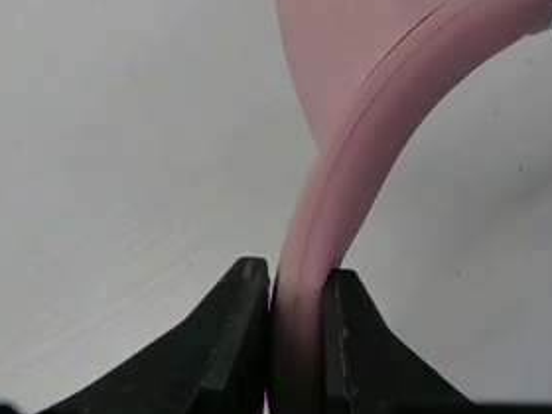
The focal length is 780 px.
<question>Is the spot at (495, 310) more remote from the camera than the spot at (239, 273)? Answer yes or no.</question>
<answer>yes</answer>
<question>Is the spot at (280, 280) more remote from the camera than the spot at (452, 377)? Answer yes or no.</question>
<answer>no</answer>
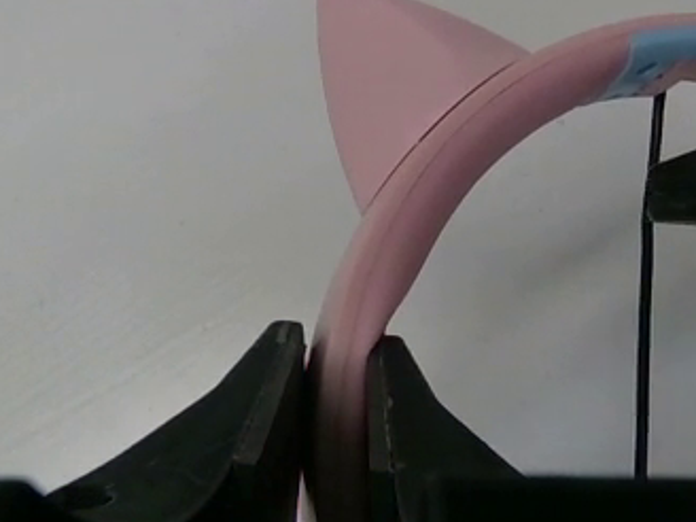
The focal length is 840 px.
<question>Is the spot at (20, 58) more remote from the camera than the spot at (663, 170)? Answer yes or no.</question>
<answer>yes</answer>
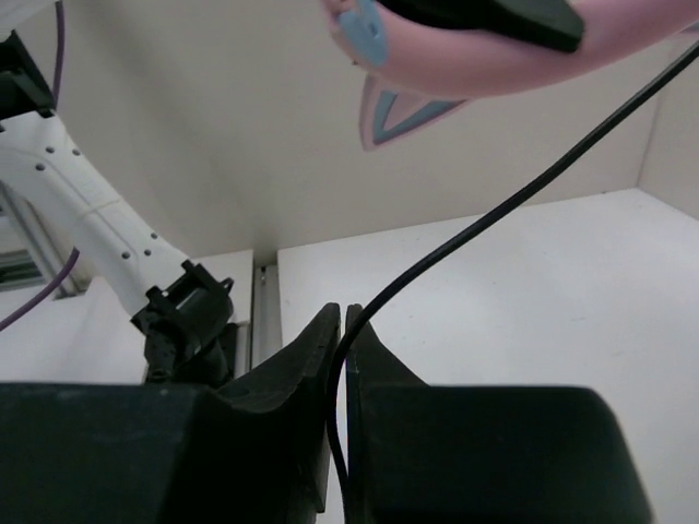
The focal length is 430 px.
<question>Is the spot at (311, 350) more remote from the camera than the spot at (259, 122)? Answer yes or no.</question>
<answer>no</answer>
